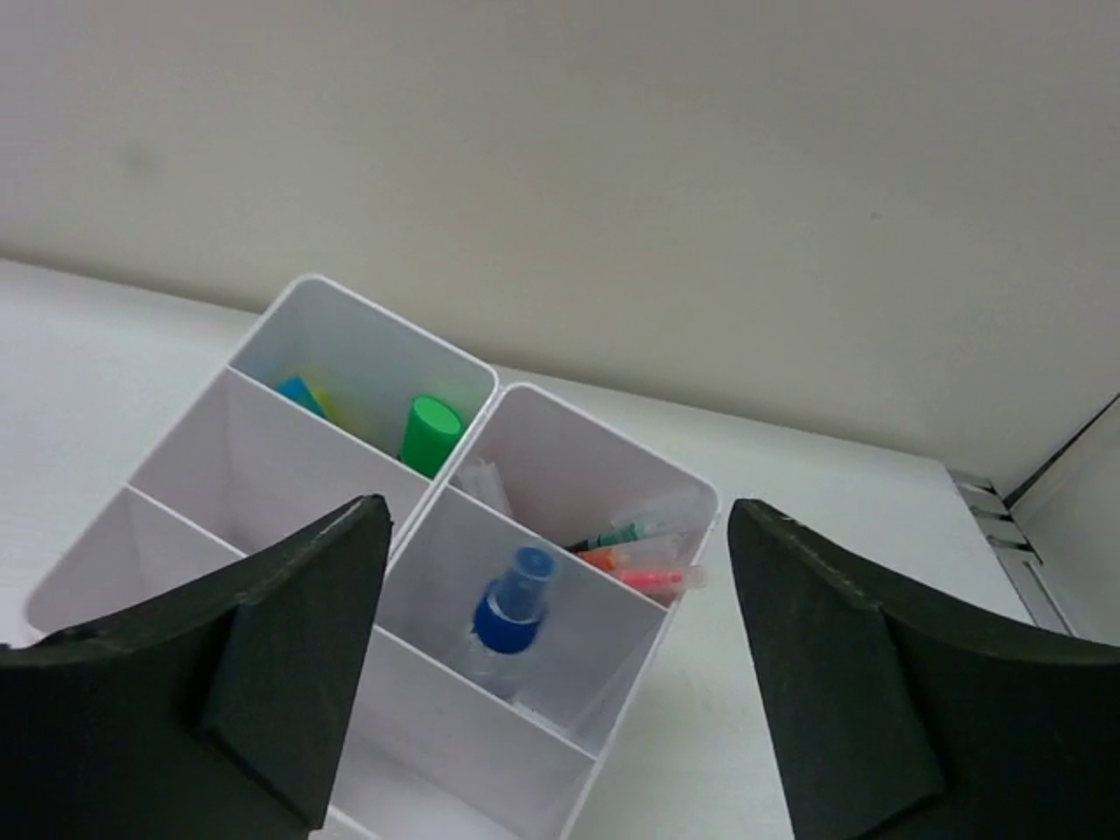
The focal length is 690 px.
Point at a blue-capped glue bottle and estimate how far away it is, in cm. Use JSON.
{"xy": [511, 611], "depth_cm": 23.5}
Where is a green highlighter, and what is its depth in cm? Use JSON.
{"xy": [433, 429], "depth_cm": 28.9}
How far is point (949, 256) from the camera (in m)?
0.446
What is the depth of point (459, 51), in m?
0.351
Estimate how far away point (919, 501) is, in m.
0.543
